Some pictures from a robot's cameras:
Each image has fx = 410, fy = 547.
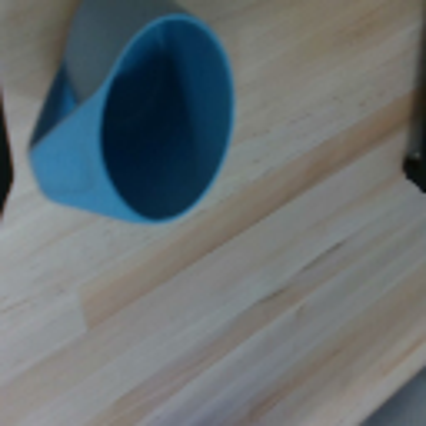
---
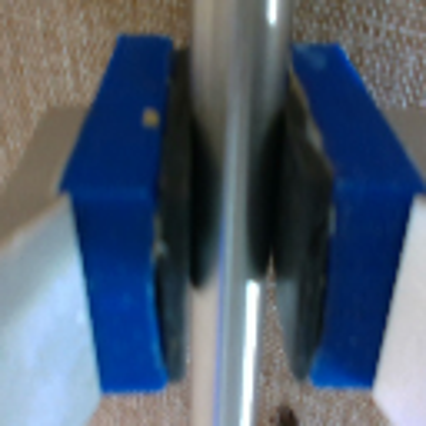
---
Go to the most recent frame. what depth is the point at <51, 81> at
10.1 cm
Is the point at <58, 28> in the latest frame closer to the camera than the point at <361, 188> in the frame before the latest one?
yes
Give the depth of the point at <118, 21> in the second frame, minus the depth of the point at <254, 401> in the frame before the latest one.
-41.5 cm
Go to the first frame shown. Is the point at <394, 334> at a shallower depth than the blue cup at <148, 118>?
no
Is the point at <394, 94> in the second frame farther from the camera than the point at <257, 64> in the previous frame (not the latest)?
no
